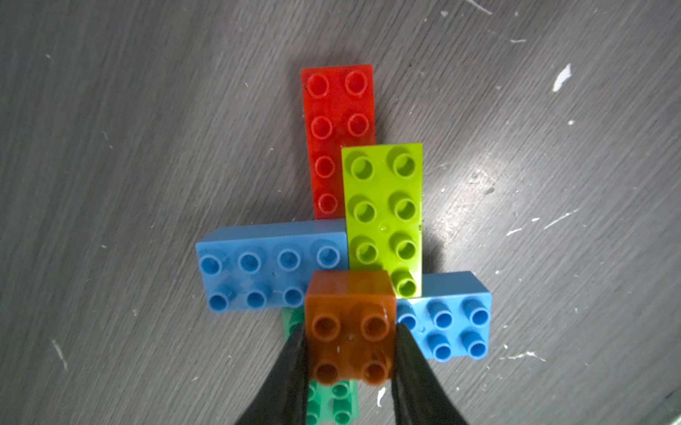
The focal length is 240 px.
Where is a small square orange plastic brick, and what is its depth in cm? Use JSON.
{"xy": [351, 301], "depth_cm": 7.6}
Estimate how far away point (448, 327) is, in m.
0.10
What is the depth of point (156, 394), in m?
0.16
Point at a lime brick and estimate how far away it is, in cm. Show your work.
Position in the image: (381, 169)
Edges: (347, 223), (421, 220)
Apparent span = √((421 − 347)² + (223 − 220)²) = 74 px
Actual span ≈ 2.8 cm
Depth = focal length × actual span / apparent span = 240 × 2.8 / 74 = 9.1 cm
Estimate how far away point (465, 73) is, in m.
0.12
